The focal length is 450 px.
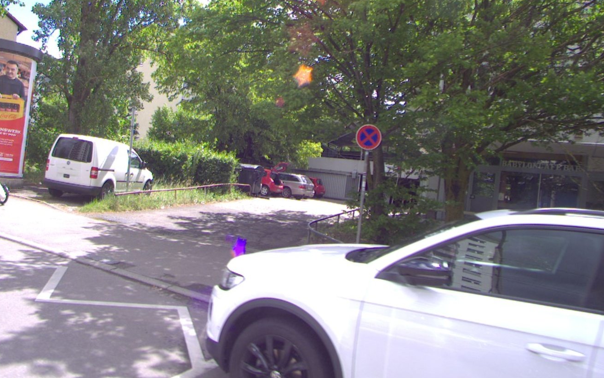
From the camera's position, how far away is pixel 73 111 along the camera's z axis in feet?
53.6

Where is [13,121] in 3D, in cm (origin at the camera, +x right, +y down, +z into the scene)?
(-848, -189, 1245)

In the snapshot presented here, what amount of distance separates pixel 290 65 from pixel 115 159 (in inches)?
325

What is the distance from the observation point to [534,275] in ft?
12.2

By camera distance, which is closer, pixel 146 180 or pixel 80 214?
pixel 80 214

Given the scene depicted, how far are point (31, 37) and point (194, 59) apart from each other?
1067 centimetres

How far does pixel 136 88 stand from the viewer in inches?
620

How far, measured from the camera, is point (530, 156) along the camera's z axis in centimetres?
2052

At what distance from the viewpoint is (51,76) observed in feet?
52.0

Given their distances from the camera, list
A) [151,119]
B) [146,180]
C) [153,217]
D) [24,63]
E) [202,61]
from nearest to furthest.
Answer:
1. [202,61]
2. [153,217]
3. [24,63]
4. [146,180]
5. [151,119]

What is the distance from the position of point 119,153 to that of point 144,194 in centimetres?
150

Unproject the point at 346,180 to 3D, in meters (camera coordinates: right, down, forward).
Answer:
(3.28, -0.66, 34.78)

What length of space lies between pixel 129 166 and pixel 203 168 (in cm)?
519

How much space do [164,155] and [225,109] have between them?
786 cm

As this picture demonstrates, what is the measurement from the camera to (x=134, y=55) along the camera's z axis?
18730 mm

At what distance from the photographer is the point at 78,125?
16.4 meters

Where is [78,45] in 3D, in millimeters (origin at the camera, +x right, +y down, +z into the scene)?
(-8365, -5176, 16041)

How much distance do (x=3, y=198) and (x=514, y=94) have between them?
1085 centimetres

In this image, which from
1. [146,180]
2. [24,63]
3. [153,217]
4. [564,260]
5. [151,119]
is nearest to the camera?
[564,260]

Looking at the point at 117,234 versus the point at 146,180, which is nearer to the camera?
the point at 117,234

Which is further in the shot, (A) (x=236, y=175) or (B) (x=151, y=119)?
(B) (x=151, y=119)

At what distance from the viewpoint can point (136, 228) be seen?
9742 mm

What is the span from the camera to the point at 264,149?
28429 mm
